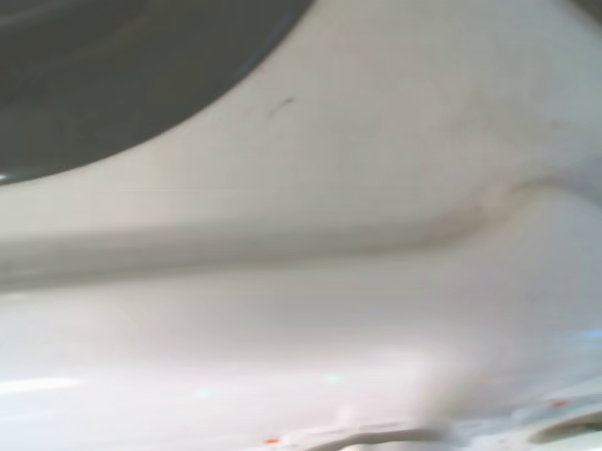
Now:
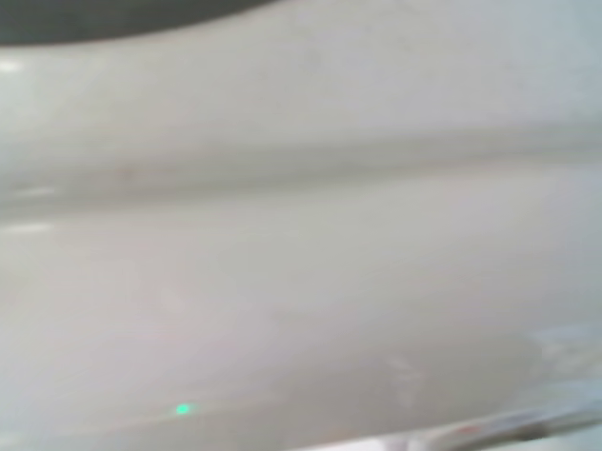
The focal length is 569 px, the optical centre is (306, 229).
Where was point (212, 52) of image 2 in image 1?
[61, 186]
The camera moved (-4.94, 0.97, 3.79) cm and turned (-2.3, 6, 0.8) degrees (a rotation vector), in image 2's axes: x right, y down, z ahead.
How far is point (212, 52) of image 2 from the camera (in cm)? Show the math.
In image 1: (61, 186)
Lens distortion: small
Without the rotation = (61, 186) rotated by (2.3, -6, -0.8) degrees = (-15, 164)
Shift in x = -15 − 212 = -227 px
Pixels from centre = -15 − 306 = -321 px
Depth = (focal length × move right − pixels from centre × move ahead) ÷ shift = (569 × (-4.94) − (-321) × 3.79) ÷ (-227) = (-2810.86 − (-1216.59)) ÷ (-227) = -1594.27 ÷ (-227) = 7.0 cm
